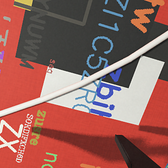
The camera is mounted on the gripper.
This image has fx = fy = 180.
**Estimate the true distance between pixel x=58, y=4 and pixel x=162, y=17. In millimeters, please. Just the number.**
93

**Tell me the distance from the camera to pixel x=113, y=147. In millimeters, please. Just the number.**
195

**Give the 3D distance separating pixel x=113, y=147 and pixel x=28, y=38. In millimeters, please. Just the number.**
141

**Give me the depth of pixel x=28, y=38. In millimeters, please. Just the number.**
155

**Based on this photo, what's the distance between pixel x=29, y=69 and pixel x=128, y=23 in millimeters? Just the number.**
99

